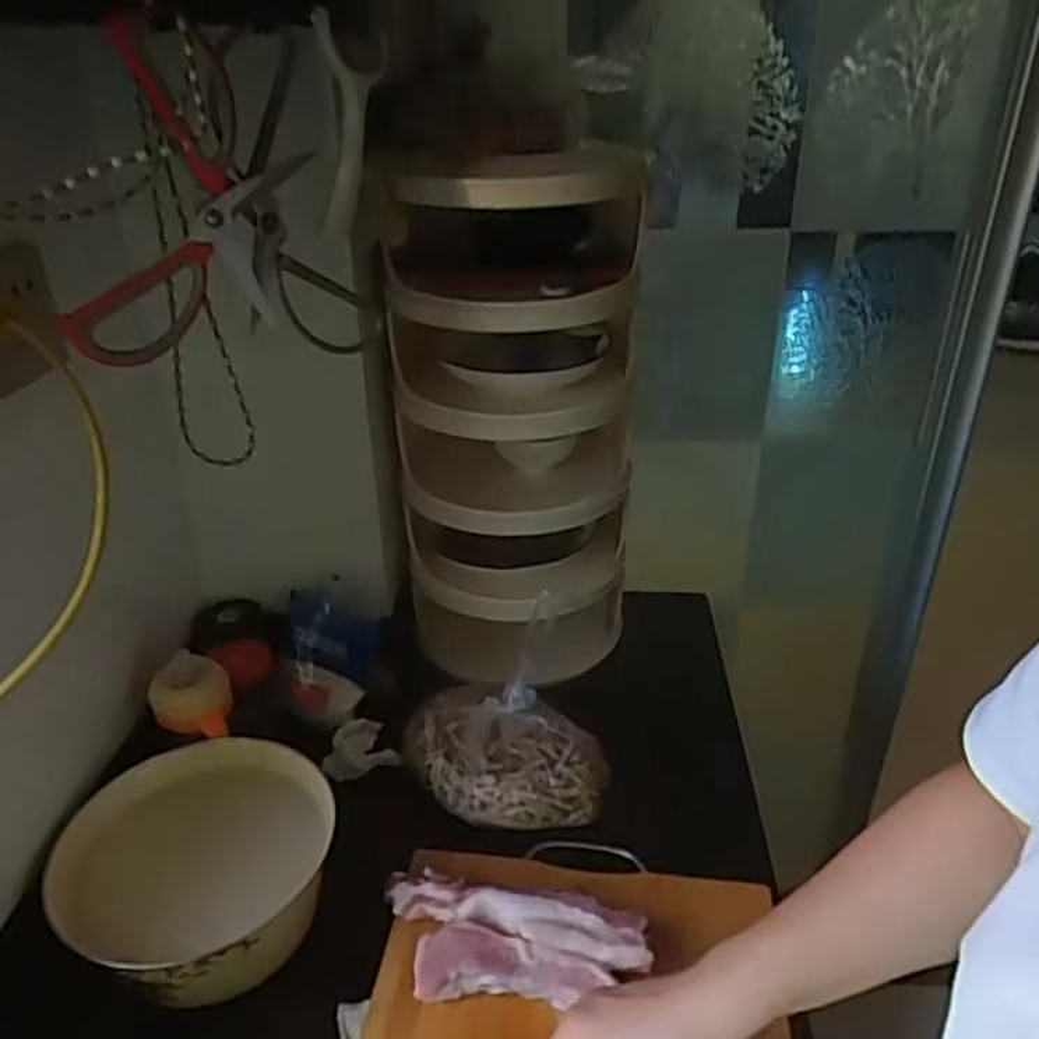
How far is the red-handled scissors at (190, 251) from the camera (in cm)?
52.2
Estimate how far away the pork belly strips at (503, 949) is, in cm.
61.6
